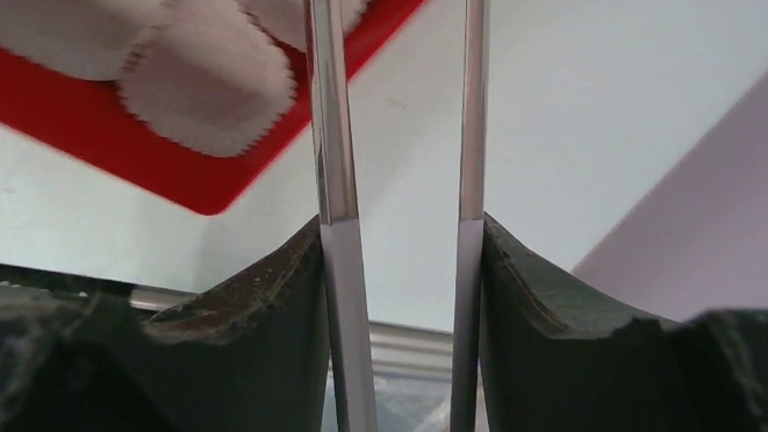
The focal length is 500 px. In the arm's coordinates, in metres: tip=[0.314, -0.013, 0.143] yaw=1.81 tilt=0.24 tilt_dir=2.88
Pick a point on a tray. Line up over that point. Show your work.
Tray: pixel (65, 109)
Spot straight below the gripper: (371, 25)
Gap right in the image: about -0.140 m
Gap up in the image: about -0.012 m
Image right, in the arm's axes = (cos(yaw), sin(yaw)) = (cos(1.81), sin(1.81)) = (-0.237, 0.972)
Image up, in the arm's axes = (-sin(yaw), cos(yaw)) = (-0.972, -0.237)
Move = gap right * image right + gap up * image up = -0.140 * (-0.237, 0.972) + (-0.012) * (-0.972, -0.237) = (0.045, -0.133) m
Goal = tip + move = (0.314, -0.013) + (0.045, -0.133) = (0.359, -0.146) m
Length of the move = sqrt(0.045^2 + (-0.133)^2) = 0.140 m
Already lined up (within 0.02 m)? 0.140 >= 0.02, so no
